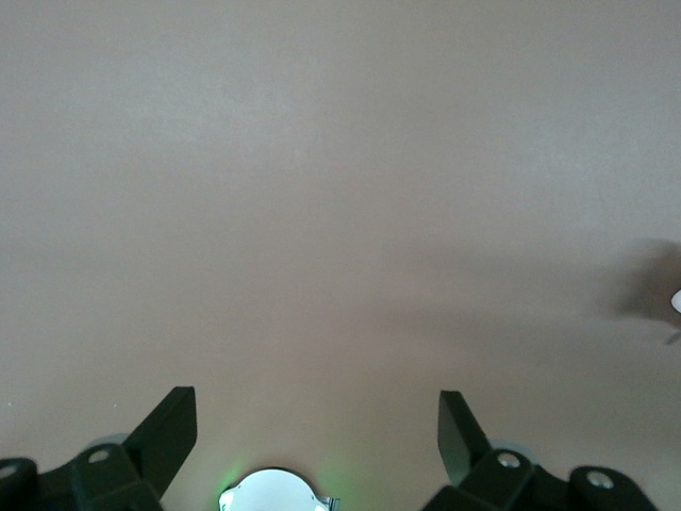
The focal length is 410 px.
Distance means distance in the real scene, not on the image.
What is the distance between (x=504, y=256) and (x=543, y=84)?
23.1cm

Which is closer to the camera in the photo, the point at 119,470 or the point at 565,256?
the point at 119,470

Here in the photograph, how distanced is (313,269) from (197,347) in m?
0.219

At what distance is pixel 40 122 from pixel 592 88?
0.749 m

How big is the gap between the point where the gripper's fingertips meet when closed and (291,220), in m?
0.442

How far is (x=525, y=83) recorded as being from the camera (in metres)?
0.536

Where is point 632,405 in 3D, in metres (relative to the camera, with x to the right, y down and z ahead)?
(0.441, 0.221, 0.623)

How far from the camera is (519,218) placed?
573 mm

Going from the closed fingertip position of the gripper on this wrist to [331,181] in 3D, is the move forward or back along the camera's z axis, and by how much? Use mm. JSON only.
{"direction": "forward", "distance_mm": 408}

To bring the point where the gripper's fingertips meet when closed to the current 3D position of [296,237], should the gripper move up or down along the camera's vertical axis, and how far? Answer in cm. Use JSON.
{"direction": "up", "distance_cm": 9.4}

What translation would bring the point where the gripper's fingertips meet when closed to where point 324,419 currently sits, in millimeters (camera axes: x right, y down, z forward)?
(-21, 190, 485)

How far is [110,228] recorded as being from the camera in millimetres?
598

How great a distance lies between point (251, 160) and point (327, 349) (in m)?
0.297

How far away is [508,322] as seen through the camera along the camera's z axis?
60.5cm

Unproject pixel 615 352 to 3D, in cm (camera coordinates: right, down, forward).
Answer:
(40.4, 13.8, 60.8)

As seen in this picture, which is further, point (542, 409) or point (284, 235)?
point (542, 409)

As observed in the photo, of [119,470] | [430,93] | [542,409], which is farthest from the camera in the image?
[542,409]

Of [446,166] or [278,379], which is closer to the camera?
[446,166]

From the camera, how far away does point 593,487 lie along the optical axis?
0.094m

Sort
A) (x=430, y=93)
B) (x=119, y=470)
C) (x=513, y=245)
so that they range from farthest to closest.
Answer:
(x=513, y=245) → (x=430, y=93) → (x=119, y=470)

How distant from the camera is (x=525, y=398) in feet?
2.062

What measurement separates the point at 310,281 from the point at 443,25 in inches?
15.14

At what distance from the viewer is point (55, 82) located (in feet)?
1.832

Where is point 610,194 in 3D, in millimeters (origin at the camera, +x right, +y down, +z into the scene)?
(366, -90, 561)

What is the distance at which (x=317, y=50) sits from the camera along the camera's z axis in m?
0.537

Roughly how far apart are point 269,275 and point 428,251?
231 millimetres

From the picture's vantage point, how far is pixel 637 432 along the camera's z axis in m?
0.632
